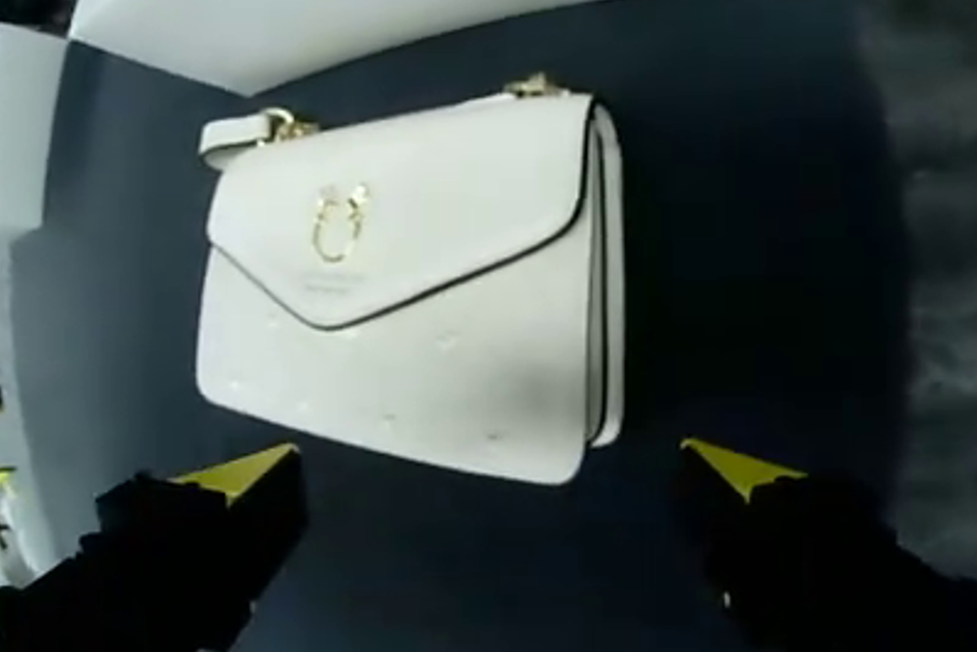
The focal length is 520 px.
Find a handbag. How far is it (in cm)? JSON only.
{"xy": [415, 275], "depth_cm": 17.5}
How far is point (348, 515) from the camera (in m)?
0.263
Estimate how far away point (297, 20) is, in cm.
22.9
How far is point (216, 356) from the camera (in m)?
0.225
